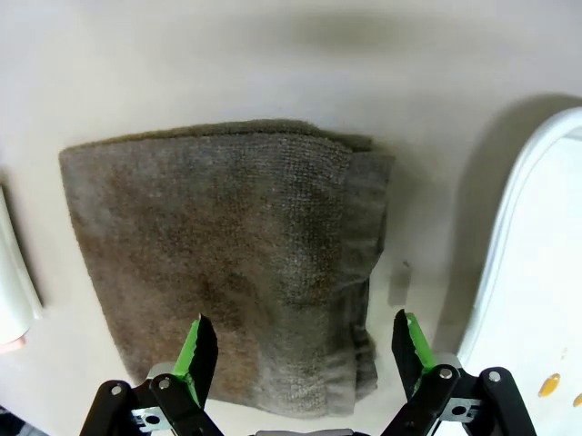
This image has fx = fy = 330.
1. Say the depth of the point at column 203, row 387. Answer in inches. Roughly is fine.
Close to 5 in.
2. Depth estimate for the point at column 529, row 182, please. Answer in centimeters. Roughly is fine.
That's 12 cm.
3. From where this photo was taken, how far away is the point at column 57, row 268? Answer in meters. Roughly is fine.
The point at column 57, row 268 sits about 0.19 m away.
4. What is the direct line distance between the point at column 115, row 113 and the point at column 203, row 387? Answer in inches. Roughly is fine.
About 5 in apart.
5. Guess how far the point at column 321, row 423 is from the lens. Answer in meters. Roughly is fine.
The camera is 0.20 m from the point at column 321, row 423.
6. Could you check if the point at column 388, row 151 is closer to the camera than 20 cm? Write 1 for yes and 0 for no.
1
